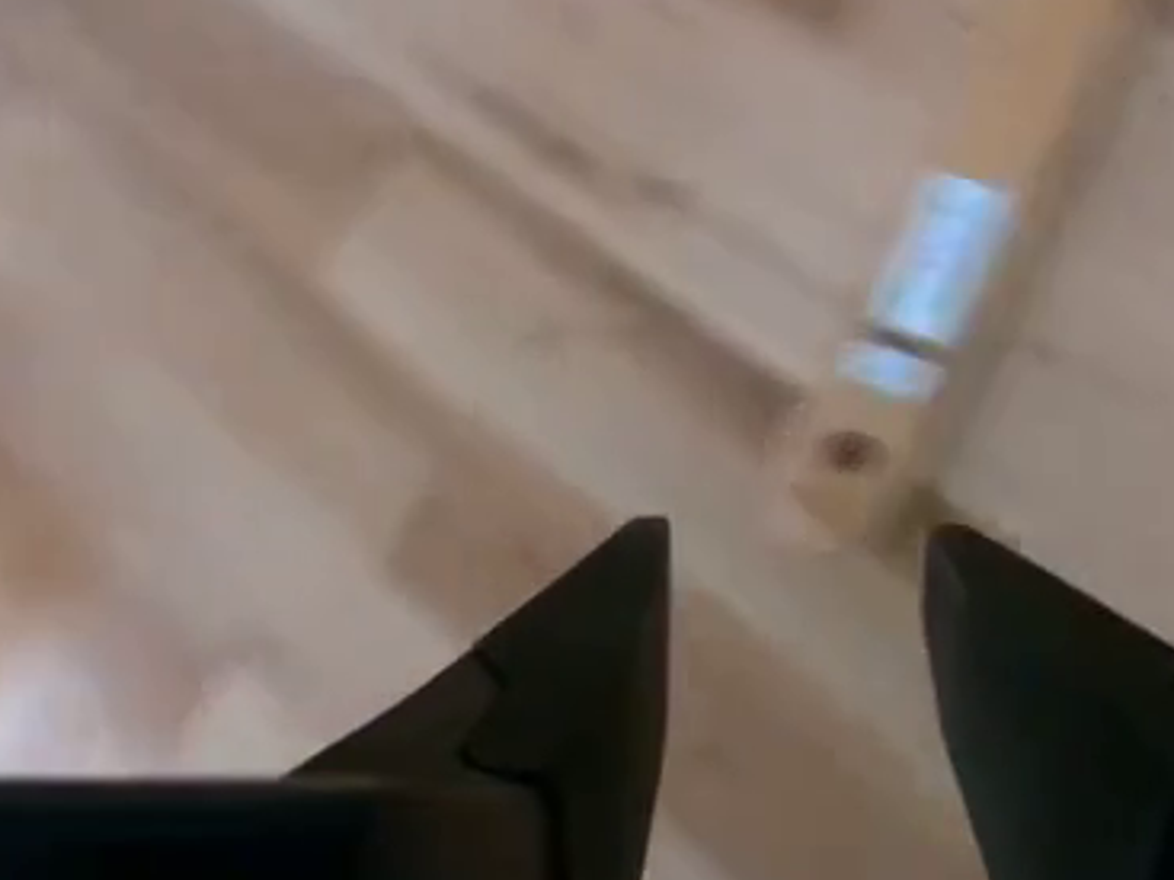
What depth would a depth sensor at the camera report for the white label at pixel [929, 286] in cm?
19.3
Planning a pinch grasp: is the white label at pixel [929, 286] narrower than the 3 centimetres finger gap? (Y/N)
Y
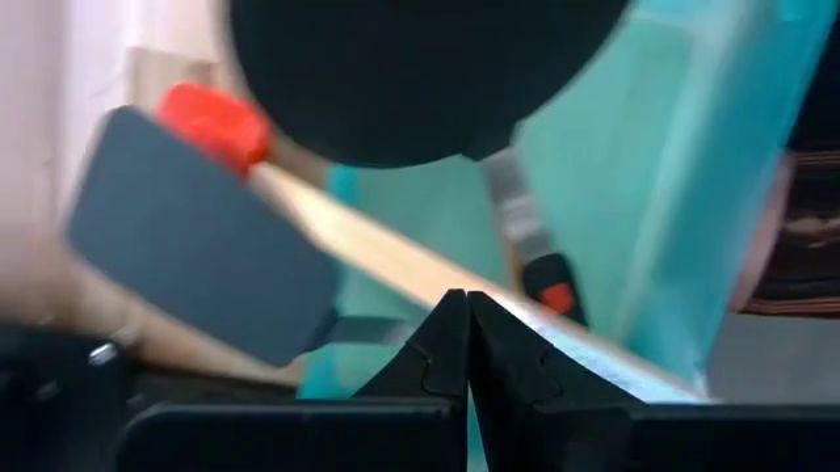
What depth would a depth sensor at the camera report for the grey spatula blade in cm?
17.4
